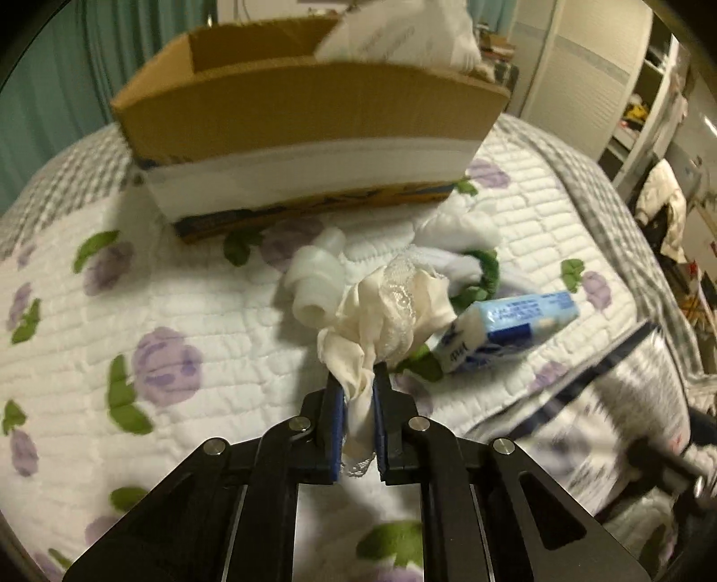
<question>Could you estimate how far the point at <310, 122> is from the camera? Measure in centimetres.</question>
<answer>about 10.8 centimetres</answer>
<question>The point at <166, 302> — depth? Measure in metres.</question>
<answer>about 0.134 metres</answer>
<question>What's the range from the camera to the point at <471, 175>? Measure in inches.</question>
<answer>about 8.8 inches</answer>
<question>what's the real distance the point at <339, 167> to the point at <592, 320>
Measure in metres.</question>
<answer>about 0.223 metres</answer>
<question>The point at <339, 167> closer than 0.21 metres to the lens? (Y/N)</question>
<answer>Y</answer>
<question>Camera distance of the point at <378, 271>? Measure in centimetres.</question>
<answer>about 11.3 centimetres</answer>
